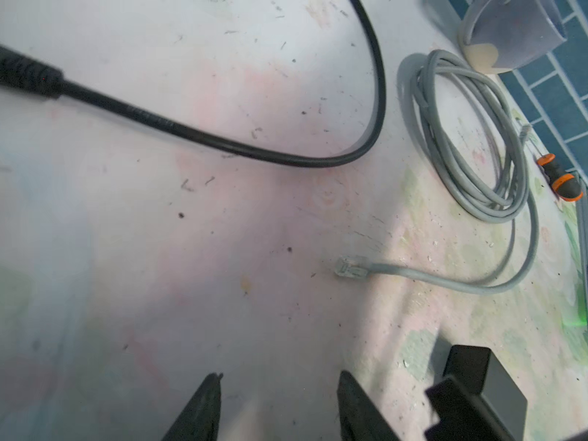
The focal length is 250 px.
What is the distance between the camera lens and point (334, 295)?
148 millimetres

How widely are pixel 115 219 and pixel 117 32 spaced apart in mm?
93

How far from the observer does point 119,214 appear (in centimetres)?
10.2

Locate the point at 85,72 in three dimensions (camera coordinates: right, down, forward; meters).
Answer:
(-0.096, -0.064, 0.113)

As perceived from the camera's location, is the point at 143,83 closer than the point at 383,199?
Yes

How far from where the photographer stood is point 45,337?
0.258ft

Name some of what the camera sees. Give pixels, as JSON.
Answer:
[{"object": "grey cable coil", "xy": [469, 145]}]

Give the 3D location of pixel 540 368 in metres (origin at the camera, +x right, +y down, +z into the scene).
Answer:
(0.243, 0.137, 0.251)

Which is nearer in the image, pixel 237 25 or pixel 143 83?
pixel 143 83

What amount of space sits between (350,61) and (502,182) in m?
0.236

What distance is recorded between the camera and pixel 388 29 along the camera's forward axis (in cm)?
28.0

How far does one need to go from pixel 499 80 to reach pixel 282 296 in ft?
1.678

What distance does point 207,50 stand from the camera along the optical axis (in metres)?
0.152

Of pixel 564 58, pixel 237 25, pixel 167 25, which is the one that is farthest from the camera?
pixel 564 58

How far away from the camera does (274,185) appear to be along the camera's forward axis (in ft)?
0.489

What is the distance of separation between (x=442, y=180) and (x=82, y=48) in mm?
279

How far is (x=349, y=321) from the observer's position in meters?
0.148

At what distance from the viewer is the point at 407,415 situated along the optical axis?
0.150 metres
